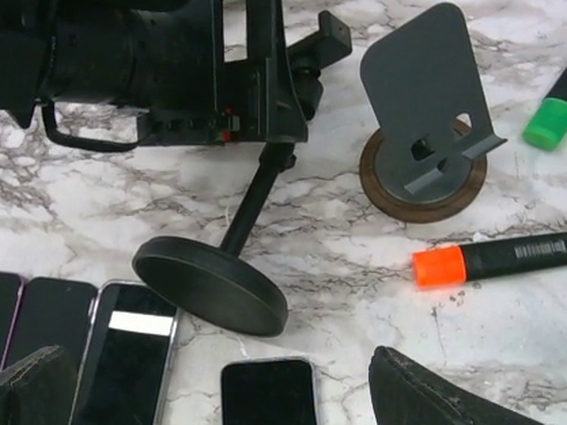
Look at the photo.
(1) How far is the green marker located at [563, 105] from my fingertips?
Solution: 14.6 inches
(2) For alignment with the small stand located at [423, 160], is a left correction of the hand required?
Solution: No
(3) Please find the distance between the orange-capped marker located at [454, 265] and the gripper's fingertips.
Solution: 10.8 inches
(4) How far forward is the small stand located at [423, 160], measured from the fingertips along where the gripper points?
Solution: 8.3 inches
(5) Tell me if the brown disc located at [415, 213] is further right than the fingers.
Solution: Yes
